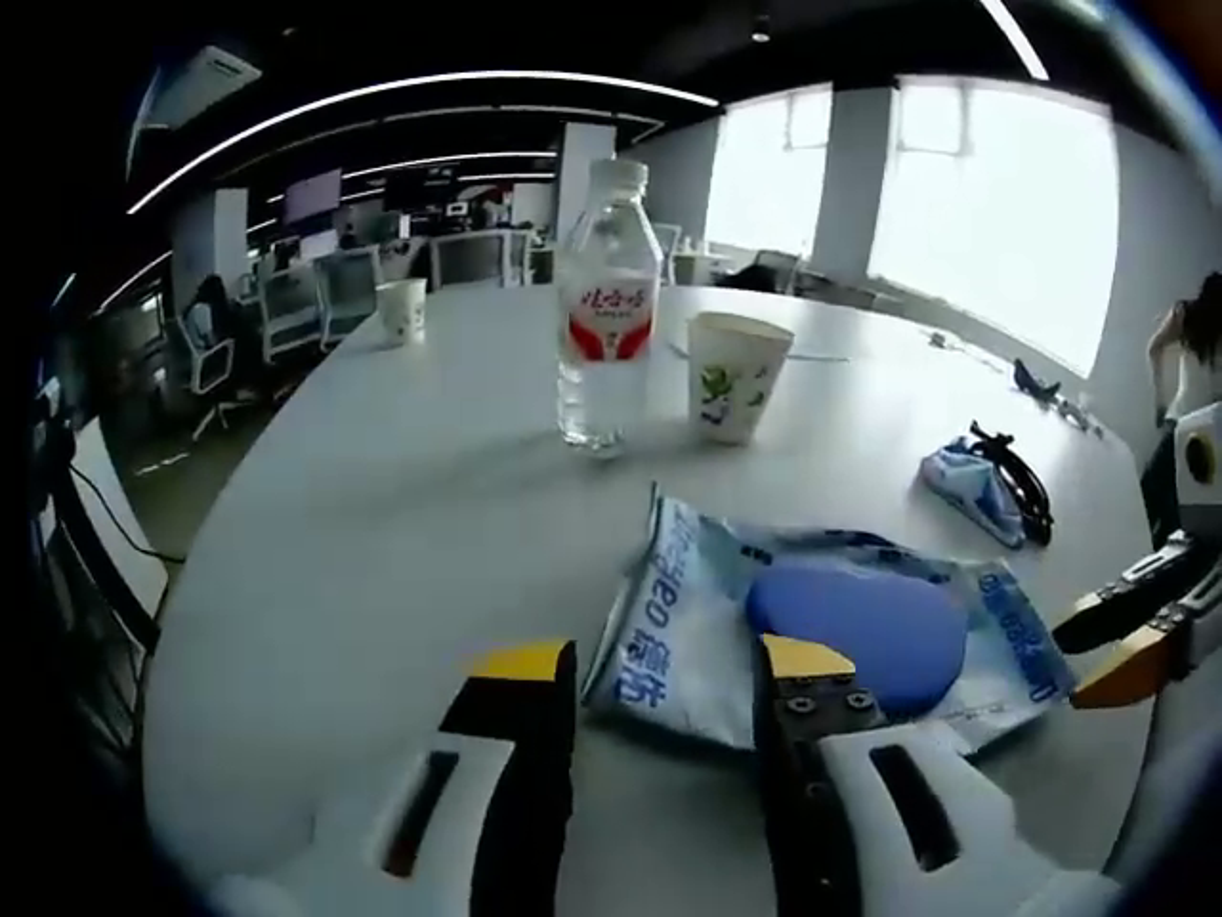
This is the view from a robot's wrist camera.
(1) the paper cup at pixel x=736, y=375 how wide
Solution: 5.6cm
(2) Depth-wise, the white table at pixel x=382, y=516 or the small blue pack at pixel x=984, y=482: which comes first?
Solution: the white table
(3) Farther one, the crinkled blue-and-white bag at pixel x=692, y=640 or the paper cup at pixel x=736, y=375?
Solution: the paper cup
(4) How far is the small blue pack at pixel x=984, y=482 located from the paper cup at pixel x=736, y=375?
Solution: 20.4cm
